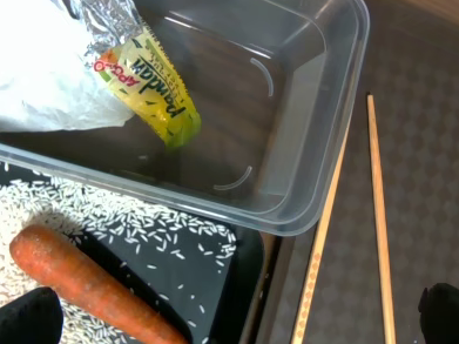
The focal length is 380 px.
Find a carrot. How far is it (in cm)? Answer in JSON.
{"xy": [60, 268], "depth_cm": 22.1}
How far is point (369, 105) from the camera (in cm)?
30.2
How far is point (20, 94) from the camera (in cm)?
23.0
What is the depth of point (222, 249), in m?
0.27
